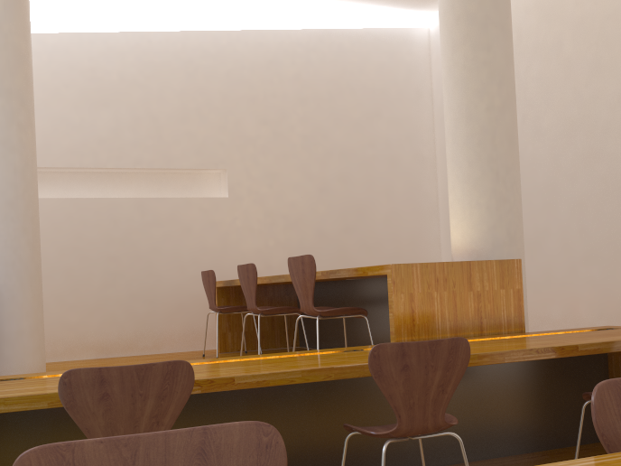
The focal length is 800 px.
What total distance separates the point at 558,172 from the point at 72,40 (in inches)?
167

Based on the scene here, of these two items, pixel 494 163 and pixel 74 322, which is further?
pixel 74 322

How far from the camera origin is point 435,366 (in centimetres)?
267

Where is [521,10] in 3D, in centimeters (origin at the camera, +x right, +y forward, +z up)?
(180, 695, 190)

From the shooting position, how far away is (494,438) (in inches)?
154

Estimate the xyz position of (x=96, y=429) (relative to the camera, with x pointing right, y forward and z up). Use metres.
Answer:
(-0.61, 2.26, -0.56)

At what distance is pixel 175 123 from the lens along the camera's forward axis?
7248 mm

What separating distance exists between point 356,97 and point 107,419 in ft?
20.0

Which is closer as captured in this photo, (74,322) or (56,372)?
(56,372)

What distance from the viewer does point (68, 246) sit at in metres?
6.80

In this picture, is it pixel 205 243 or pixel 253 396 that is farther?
pixel 205 243

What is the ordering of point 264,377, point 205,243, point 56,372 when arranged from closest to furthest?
point 264,377 → point 56,372 → point 205,243

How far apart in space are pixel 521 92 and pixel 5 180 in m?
4.30

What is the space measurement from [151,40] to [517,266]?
441 cm

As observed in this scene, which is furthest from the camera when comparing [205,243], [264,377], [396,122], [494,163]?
[396,122]

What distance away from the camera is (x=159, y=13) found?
291 inches

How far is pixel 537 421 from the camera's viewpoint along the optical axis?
13.2ft

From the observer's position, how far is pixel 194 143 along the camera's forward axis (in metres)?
7.30

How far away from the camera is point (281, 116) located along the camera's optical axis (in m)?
7.64

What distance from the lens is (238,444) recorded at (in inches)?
45.8

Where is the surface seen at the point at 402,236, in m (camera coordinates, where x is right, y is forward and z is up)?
(0.92, 8.03, -0.03)

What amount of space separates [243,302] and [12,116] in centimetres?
260

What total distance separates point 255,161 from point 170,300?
1.52m
